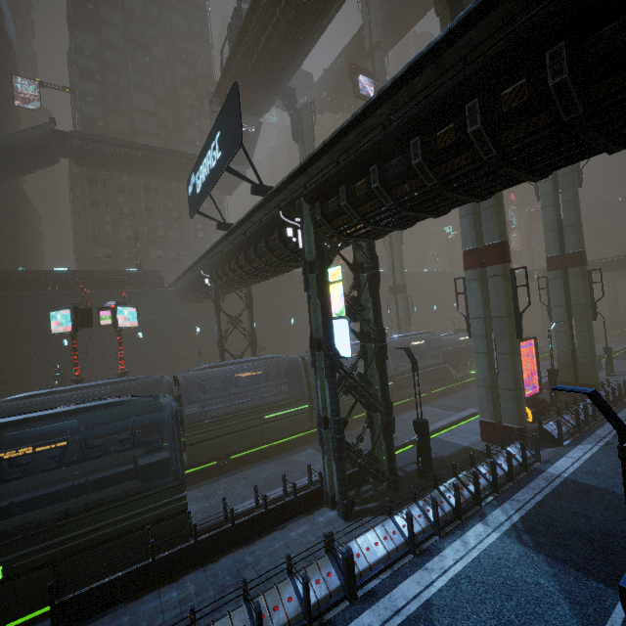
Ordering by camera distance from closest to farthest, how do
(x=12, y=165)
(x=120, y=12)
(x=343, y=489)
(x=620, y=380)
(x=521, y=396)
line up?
(x=343, y=489) → (x=521, y=396) → (x=620, y=380) → (x=12, y=165) → (x=120, y=12)

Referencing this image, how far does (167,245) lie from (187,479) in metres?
33.8

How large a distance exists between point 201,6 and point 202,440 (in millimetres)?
64631

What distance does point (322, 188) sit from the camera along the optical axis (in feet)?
32.9

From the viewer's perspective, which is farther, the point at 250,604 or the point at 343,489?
the point at 343,489

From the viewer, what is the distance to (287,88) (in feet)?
94.6

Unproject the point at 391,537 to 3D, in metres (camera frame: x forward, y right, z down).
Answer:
(9.57, 2.41, 6.86)

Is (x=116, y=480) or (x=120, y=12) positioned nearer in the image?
(x=116, y=480)

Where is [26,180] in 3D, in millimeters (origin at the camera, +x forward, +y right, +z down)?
(70250, -64213, -29746)

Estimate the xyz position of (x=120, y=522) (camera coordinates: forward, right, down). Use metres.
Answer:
(9.79, -6.01, 6.56)

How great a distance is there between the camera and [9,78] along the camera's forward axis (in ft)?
143

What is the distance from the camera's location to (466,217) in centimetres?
1648

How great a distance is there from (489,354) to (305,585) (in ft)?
44.4

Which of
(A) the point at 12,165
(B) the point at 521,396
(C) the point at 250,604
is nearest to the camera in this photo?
(C) the point at 250,604

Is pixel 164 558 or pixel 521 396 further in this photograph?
pixel 521 396

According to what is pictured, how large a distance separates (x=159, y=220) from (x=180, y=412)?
33351mm

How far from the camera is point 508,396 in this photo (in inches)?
604

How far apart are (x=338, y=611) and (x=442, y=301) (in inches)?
2258

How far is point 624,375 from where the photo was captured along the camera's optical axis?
26.9 metres

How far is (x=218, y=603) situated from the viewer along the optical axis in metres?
8.40

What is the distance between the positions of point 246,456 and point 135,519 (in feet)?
34.1

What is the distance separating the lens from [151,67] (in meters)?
43.2

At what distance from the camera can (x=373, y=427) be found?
1345 cm
